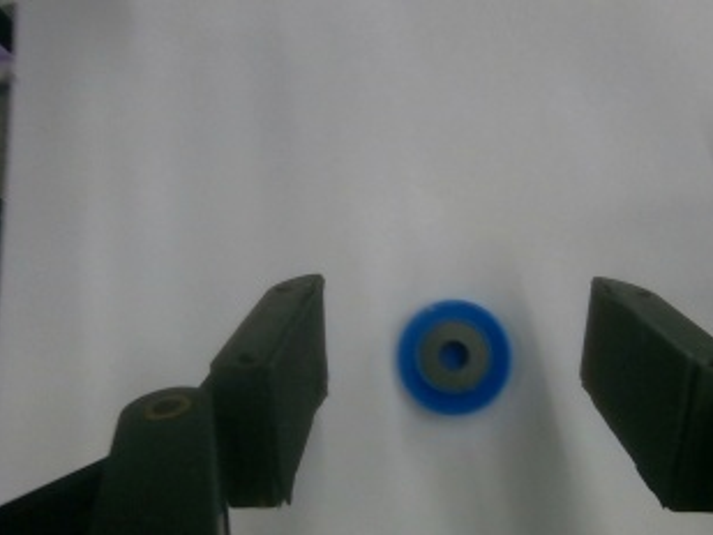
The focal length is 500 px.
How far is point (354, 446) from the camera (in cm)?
13.0
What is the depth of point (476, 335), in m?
0.13
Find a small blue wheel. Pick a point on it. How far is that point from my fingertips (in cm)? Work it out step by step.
Where the fingertips would meet: at (449, 306), depth ≈ 11.2 cm
Small blue wheel: at (453, 351), depth ≈ 12.9 cm
Ahead = object depth - fingertip depth = 12.9 - 11.2 = 1.7 cm
Right of the fingertips ≈ 0.2 cm
Down from the fingertips ≈ 1.3 cm
Straight-line distance = sqrt(ahead^2 + right^2 + down^2) = sqrt(1.7^2 + 0.2^2 + 1.3^2) = 2.1 cm
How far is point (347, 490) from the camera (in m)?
0.13
